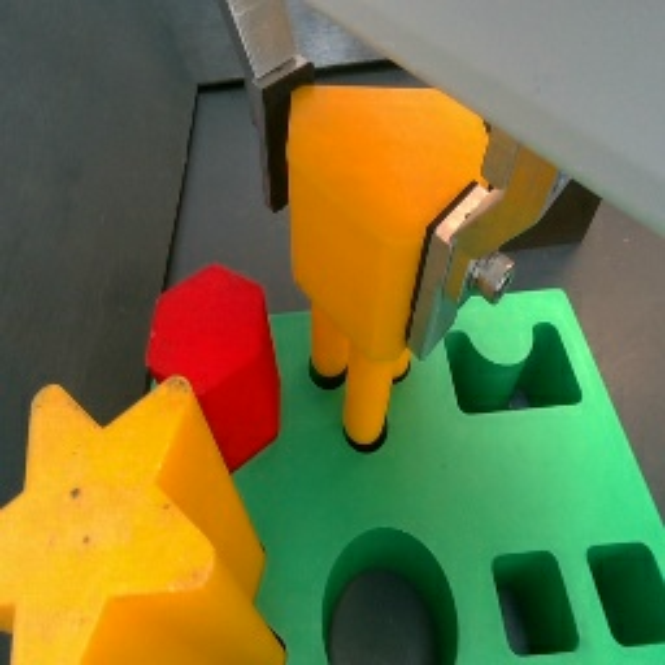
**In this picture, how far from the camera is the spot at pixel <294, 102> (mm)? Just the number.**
138

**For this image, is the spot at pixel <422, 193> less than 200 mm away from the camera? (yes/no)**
yes

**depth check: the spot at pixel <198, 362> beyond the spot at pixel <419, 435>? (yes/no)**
no

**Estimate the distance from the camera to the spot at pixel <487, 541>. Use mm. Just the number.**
170

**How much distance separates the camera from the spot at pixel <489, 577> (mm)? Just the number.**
163

